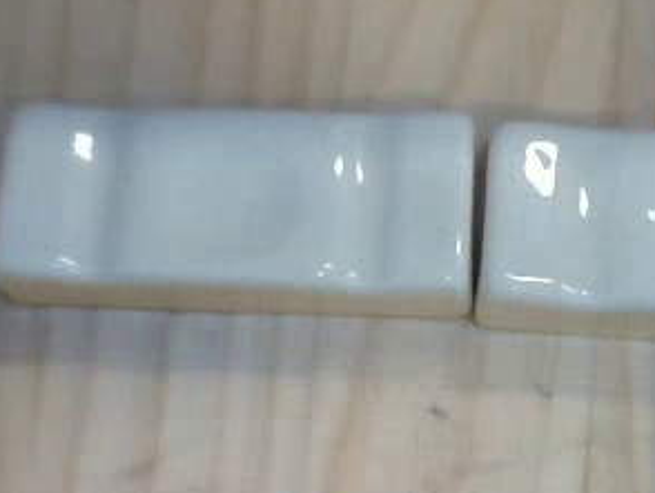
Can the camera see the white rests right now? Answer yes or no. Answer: Yes
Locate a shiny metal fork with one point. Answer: This photo doesn't show any shiny metal fork.
